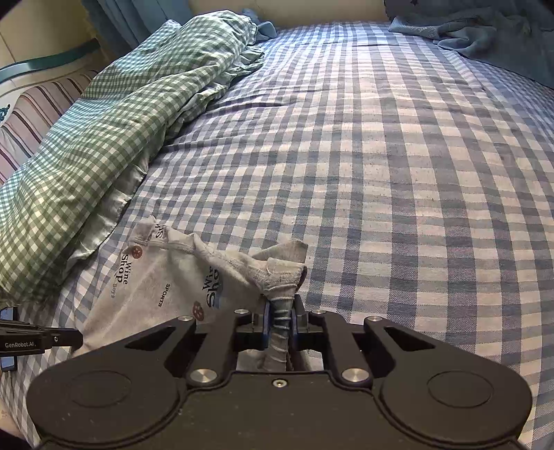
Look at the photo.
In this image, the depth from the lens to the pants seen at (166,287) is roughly 22 cm.
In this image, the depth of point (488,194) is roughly 24 cm.
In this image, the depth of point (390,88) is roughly 40 cm.
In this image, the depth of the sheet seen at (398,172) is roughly 29 cm.
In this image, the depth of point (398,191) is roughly 28 cm.
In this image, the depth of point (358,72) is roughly 46 cm.
